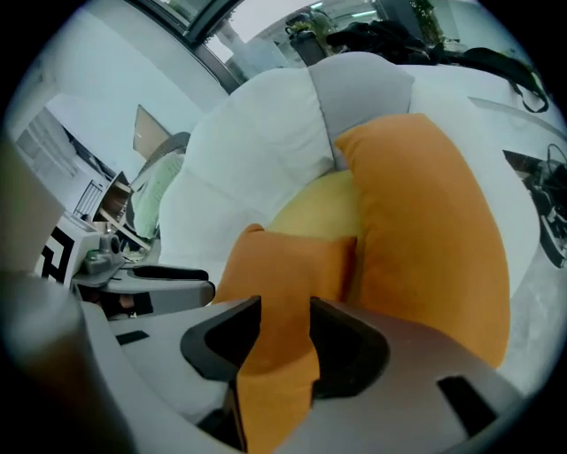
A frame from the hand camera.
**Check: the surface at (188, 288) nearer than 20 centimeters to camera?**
Yes.

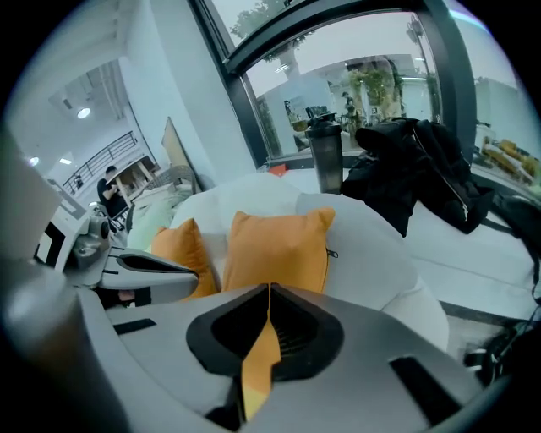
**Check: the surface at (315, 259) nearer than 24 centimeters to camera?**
Yes.

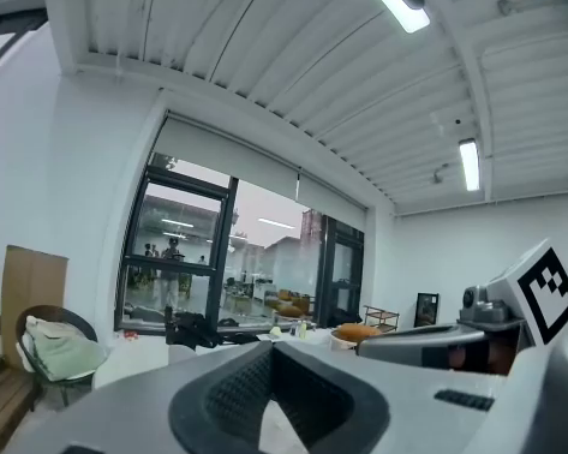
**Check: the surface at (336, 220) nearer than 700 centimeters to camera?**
Yes.

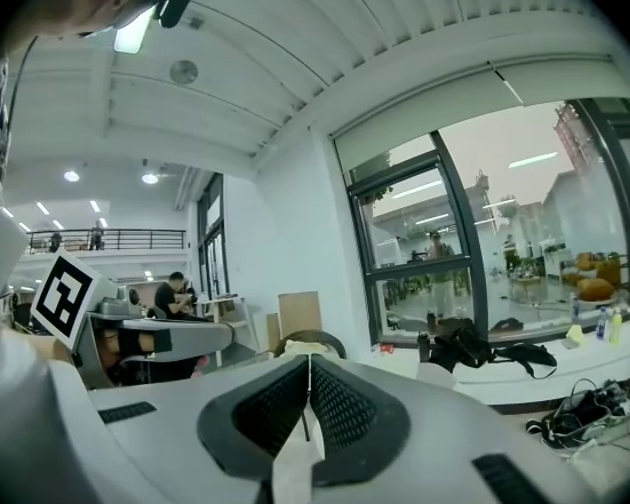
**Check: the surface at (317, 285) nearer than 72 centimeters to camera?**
No.

